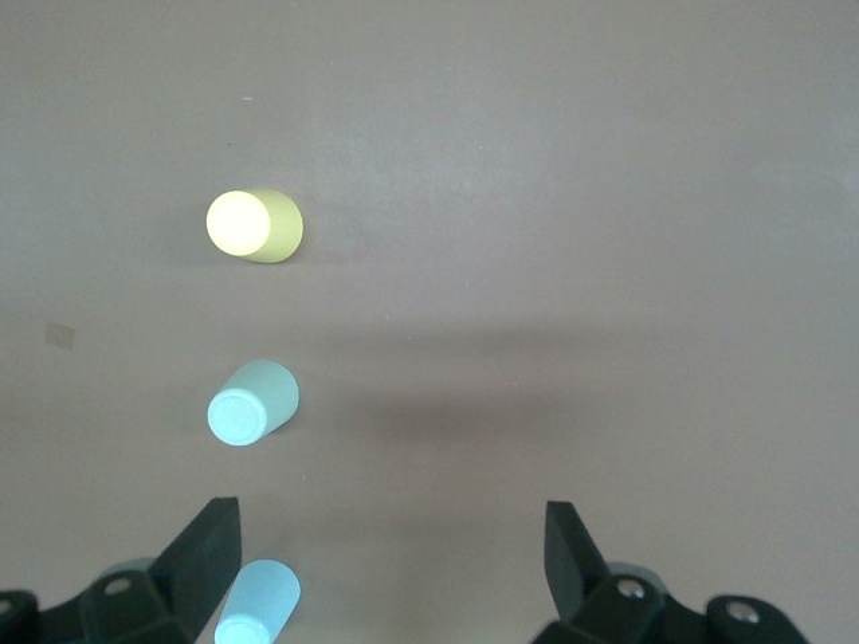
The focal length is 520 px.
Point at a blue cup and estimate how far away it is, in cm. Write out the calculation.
Pixel: (258, 399)
Edge pixels: (211, 429), (291, 375)
Apparent span = sqrt((291 - 211)^2 + (429 - 375)^2) = 97 px
True span ≈ 9.8 cm
Distance = focal length * true span / apparent span = 520 * 9.8 / 97 = 52.5 cm
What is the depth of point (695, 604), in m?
0.60
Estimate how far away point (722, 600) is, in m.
0.10
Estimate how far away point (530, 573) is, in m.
0.60
